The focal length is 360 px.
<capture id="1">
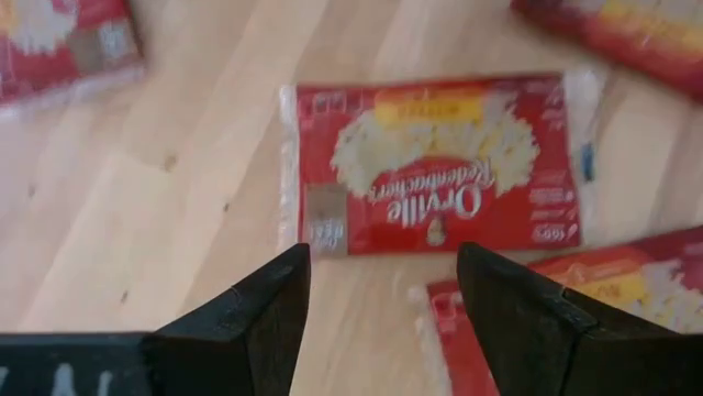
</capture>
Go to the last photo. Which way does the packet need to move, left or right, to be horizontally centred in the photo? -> right
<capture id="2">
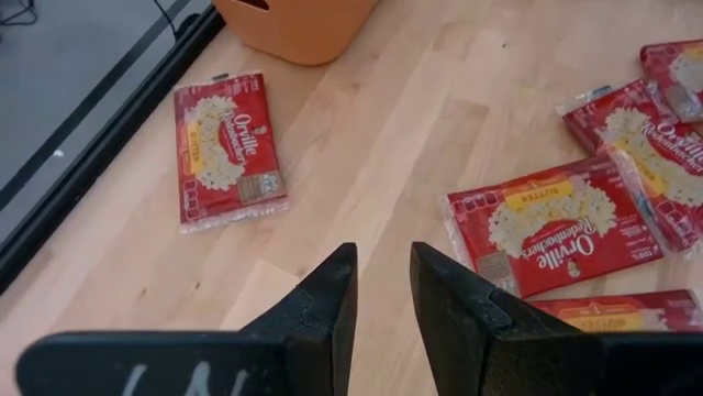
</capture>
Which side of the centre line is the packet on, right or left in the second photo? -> right
